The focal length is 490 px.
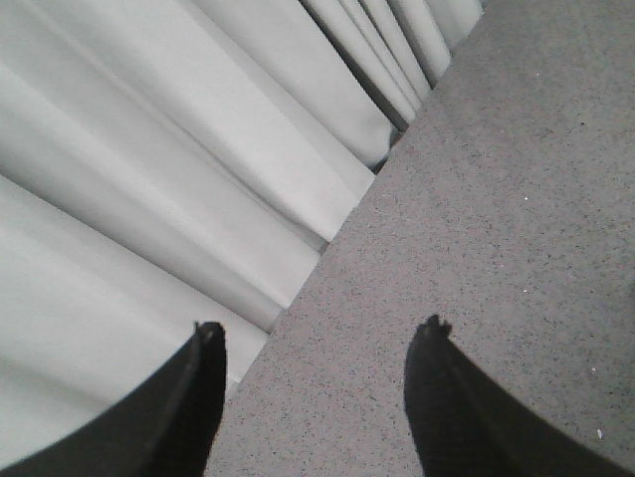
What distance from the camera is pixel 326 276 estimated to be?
26.44 inches

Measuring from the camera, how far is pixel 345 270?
0.659 metres

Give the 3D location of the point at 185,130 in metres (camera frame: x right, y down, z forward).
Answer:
(-0.150, -0.122, 0.555)

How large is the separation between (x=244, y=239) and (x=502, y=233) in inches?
11.87

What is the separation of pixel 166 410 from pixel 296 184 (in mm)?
571

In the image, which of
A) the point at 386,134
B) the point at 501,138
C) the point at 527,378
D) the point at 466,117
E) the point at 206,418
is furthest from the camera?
the point at 386,134

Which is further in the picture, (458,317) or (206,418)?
(458,317)

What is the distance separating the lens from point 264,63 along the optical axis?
0.592m

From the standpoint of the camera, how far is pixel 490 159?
2.092ft

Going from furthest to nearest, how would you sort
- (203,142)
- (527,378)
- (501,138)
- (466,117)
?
(466,117), (501,138), (203,142), (527,378)

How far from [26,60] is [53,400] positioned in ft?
1.073

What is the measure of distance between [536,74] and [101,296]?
62.4 centimetres

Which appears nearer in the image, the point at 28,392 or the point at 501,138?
the point at 28,392

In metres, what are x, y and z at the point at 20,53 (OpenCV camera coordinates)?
(-0.255, -0.159, 0.419)

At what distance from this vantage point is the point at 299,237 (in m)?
0.681

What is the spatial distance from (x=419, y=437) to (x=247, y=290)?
0.544 m

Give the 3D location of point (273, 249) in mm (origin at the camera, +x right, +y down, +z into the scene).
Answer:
(-57, 14, 634)

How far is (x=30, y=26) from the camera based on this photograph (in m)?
0.427

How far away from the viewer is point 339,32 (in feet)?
2.079

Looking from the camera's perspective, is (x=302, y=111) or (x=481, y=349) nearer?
(x=481, y=349)

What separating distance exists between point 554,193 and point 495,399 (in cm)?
53.8

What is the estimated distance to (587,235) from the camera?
508 mm

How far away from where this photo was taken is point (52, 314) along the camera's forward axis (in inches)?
18.98
